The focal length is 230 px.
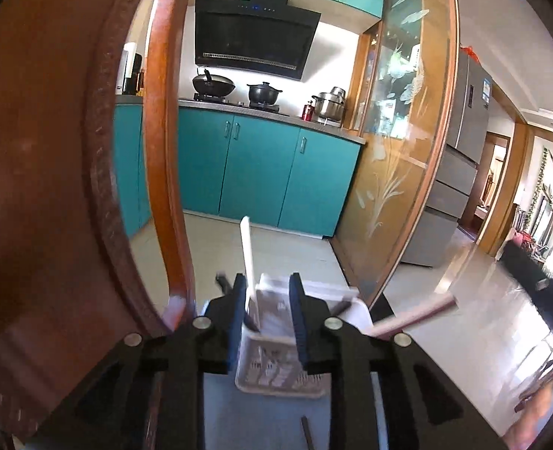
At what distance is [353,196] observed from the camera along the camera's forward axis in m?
1.479

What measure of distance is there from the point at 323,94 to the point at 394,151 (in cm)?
84.6

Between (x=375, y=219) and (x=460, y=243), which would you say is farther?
(x=460, y=243)

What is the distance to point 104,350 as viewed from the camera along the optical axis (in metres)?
0.105

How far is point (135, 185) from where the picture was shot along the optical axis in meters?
1.019

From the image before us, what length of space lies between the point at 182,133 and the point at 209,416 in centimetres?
145.6

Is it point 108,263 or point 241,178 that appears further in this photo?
point 241,178

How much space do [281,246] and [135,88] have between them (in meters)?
1.308

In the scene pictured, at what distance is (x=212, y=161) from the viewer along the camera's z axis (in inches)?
54.55

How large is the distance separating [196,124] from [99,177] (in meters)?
1.363

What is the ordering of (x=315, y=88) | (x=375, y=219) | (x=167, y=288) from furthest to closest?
(x=315, y=88) > (x=375, y=219) > (x=167, y=288)

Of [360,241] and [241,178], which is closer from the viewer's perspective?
[360,241]

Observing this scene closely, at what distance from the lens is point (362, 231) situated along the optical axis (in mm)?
1270

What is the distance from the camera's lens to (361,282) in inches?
45.03

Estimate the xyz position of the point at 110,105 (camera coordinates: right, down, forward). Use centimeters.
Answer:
(-10.6, -7.7, 10.4)

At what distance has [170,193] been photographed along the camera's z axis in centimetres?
22.7

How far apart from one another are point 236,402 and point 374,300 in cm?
91.4

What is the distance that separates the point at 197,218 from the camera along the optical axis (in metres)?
1.517

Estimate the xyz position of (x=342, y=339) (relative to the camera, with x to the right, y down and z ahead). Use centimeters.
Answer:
(2.3, 3.9, 7.0)

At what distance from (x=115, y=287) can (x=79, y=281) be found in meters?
0.040

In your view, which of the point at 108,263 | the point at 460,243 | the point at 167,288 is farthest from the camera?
the point at 460,243

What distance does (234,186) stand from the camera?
1.469 meters

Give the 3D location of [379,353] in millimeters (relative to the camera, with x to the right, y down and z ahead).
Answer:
(36, 45, 65)
